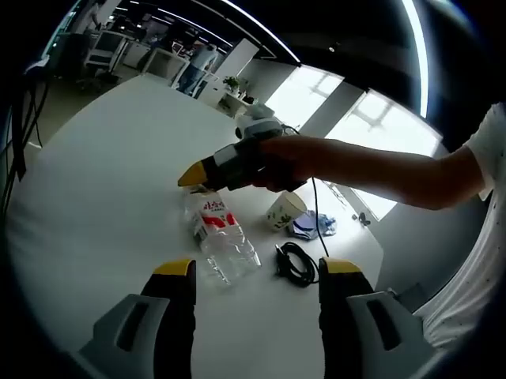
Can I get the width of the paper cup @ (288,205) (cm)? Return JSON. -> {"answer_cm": 5.5}
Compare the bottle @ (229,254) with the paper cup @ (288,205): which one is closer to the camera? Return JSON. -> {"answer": "bottle"}
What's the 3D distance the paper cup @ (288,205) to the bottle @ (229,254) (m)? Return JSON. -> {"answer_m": 0.172}
